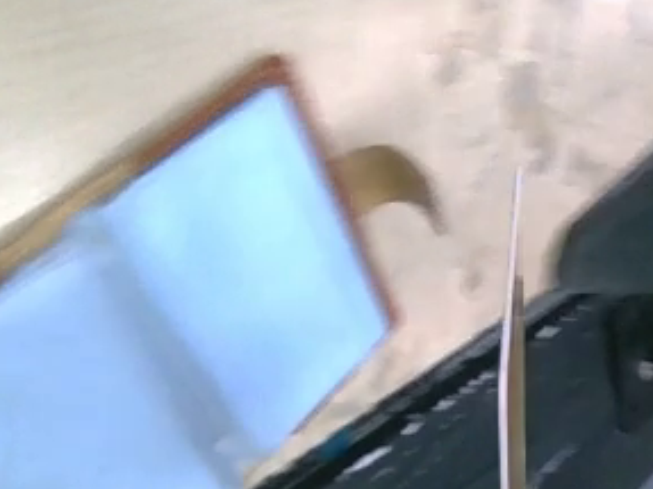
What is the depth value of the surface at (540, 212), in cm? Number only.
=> 40.8
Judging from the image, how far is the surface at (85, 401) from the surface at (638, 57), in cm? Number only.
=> 30.0
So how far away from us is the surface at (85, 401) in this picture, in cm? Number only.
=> 26.4
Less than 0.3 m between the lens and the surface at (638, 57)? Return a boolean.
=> False
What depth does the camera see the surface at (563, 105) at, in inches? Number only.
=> 16.1
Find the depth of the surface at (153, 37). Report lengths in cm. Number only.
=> 27.5
